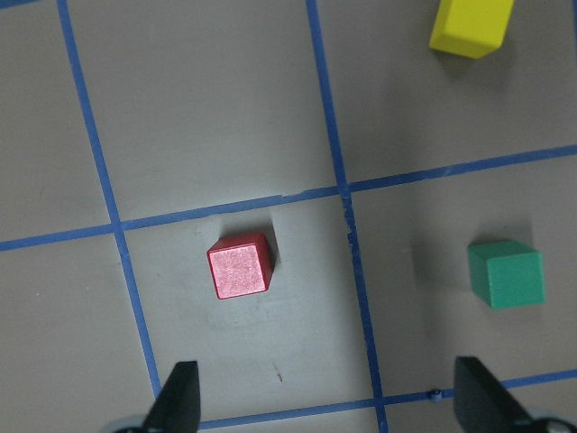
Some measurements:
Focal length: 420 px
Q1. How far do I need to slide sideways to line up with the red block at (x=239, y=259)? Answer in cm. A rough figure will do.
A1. 6 centimetres to the left

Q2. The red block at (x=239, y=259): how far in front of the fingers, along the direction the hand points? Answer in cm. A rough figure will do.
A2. 24 centimetres

